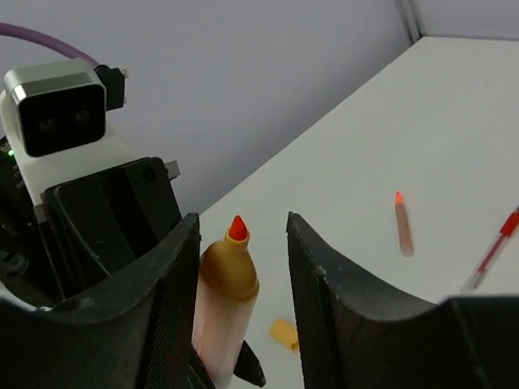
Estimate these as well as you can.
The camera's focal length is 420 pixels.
Would moving the gripper rightward in the image take it from the dark red pen @ (496, 246) toward the small orange cap @ (282, 334)? Format: JSON
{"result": "no"}
Suppose the dark red pen @ (496, 246) and the small orange cap @ (282, 334) swapped positions. From the camera's view, which side of the small orange cap @ (282, 334) would the dark red pen @ (496, 246) sit on, left or right? Format: JSON
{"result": "left"}
